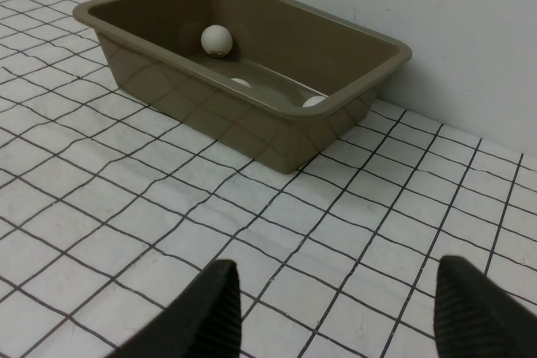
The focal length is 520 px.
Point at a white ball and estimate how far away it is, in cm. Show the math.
Location: (216, 39)
Edge pixels: (205, 29), (228, 52)
Apparent size = √((228 - 205)² + (52 - 29)²) = 33 px
Actual size ≈ 4.0 cm
Depth = focal length × actual size / apparent size = 520 × 4.0 / 33 = 63.0 cm
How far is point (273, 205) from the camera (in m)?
0.462
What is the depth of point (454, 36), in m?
0.574
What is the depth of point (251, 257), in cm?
40.7
